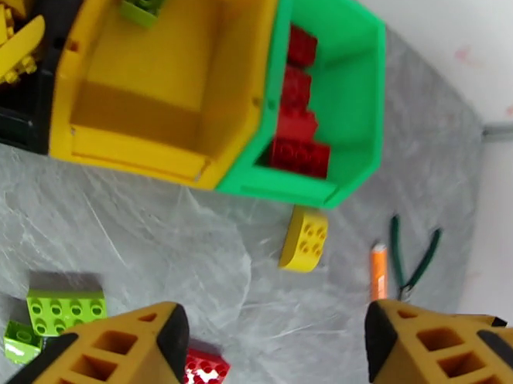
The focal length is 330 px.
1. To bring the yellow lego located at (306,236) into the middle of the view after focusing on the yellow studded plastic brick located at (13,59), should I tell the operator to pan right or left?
right
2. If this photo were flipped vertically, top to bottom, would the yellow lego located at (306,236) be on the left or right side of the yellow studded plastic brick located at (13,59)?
right
